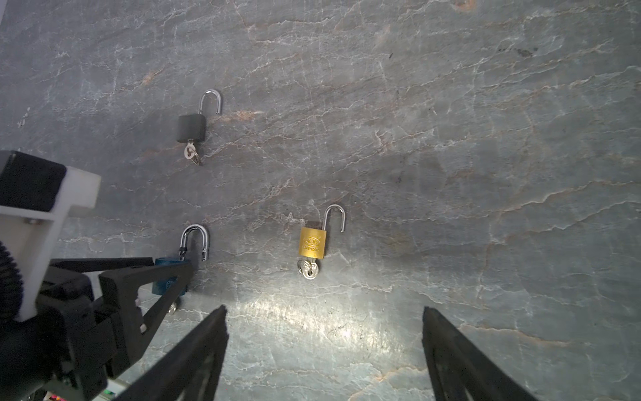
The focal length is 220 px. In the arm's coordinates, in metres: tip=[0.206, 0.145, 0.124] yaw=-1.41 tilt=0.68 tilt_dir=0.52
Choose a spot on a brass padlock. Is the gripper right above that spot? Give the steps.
Brass padlock: at (312, 236)
Where the gripper would land: (356, 274)
Error right in the picture: about -0.037 m
Error up in the picture: about 0.032 m
Picture right, in the arm's axes = (cos(yaw), sin(yaw)) = (cos(-1.41), sin(-1.41)) = (0.160, -0.987)
Picture up, in the arm's axes = (-sin(yaw), cos(yaw)) = (0.987, 0.160)
Move = error right * picture right + error up * picture up = -0.037 * (0.160, -0.987) + 0.032 * (0.987, 0.160) = (0.026, 0.042) m
Goal = tip + move = (0.206, 0.145) + (0.026, 0.042) = (0.232, 0.187) m
Distance to move = sqrt(0.026^2 + 0.042^2) = 0.049 m
Lined up (within 0.02 m)? 0.049 >= 0.02, so no
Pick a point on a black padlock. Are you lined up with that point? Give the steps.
Black padlock: at (192, 123)
Where the gripper would land: (356, 274)
Error right in the picture: about -0.184 m
Error up in the picture: about 0.153 m
Picture right, in the arm's axes = (cos(yaw), sin(yaw)) = (cos(-1.41), sin(-1.41)) = (0.160, -0.987)
Picture up, in the arm's axes = (-sin(yaw), cos(yaw)) = (0.987, 0.160)
Move = error right * picture right + error up * picture up = -0.184 * (0.160, -0.987) + 0.153 * (0.987, 0.160) = (0.122, 0.206) m
Goal = tip + move = (0.206, 0.145) + (0.122, 0.206) = (0.328, 0.351) m
Distance to move = sqrt(0.122^2 + 0.206^2) = 0.239 m
Lined up (within 0.02 m)? 0.239 >= 0.02, so no
